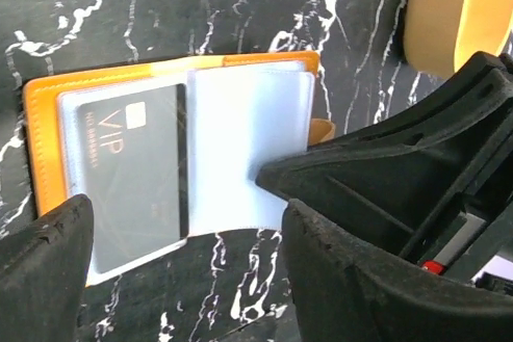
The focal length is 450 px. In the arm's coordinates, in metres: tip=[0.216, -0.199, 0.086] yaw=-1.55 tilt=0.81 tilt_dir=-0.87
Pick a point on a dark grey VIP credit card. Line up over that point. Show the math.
Dark grey VIP credit card: pixel (134, 166)
Spot straight below the gripper: (96, 147)
Gap right in the image ≈ 0.018 m
Gap up in the image ≈ -0.013 m
Image right, in the arm's axes = (cos(yaw), sin(yaw)) = (cos(-1.55), sin(-1.55)) = (0.021, -1.000)
Image up, in the arm's axes = (-sin(yaw), cos(yaw)) = (1.000, 0.021)
Move = gap right * image right + gap up * image up = 0.018 * (0.021, -1.000) + (-0.013) * (1.000, 0.021) = (-0.013, -0.018) m
New position = tip + move = (0.216, -0.199) + (-0.013, -0.018) = (0.203, -0.217) m
Length of the move = sqrt((-0.013)^2 + (-0.018)^2) = 0.022 m
Lined up to begin with (within 0.02 m)? 0.022 >= 0.02, so no
